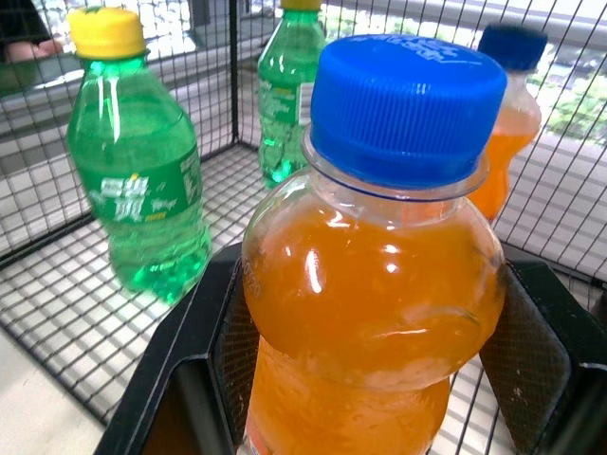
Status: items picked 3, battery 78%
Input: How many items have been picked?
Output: 3 items have been picked.
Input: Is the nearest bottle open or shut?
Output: Shut, with its cap on.
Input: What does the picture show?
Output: A black gripper is around a blue-capped bottle of orange drink, with more drink bottles standing in a wire mesh basket behind it.
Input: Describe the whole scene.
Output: A bottle of orange drink with a blue cap is up close between black gripper fingers. Behind it, two green bottles with yellow caps and another orange drink bottle stand in a black wire mesh basket. Bright light and some greenery show through the mesh, and part of a person's hand is visible at the upper left.
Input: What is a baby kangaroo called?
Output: A joey.
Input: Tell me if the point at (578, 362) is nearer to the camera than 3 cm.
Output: No
